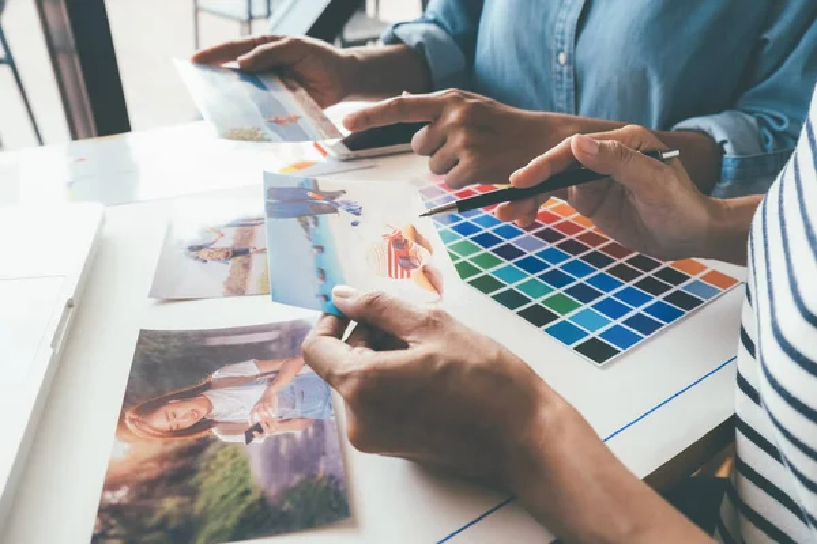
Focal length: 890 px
Need depth of the color swatch chart at pixel column 569, row 275 from the camera.
1) 218 mm 2) 378 mm 3) 654 mm
=> 3) 654 mm
